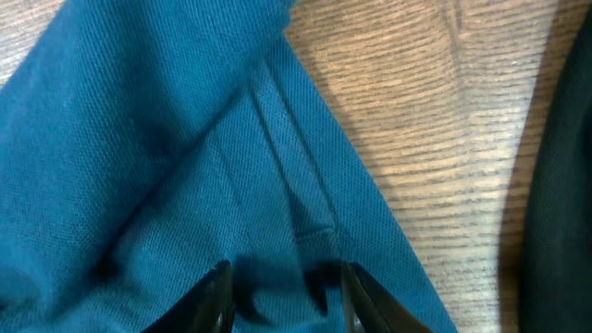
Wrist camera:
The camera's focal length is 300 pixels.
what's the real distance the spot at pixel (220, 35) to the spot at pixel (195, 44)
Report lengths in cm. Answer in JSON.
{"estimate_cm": 0.8}
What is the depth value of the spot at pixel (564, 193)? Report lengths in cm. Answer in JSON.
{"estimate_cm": 8.9}
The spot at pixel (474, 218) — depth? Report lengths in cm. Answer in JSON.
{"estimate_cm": 9.9}
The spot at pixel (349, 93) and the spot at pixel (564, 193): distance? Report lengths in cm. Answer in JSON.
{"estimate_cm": 7.2}
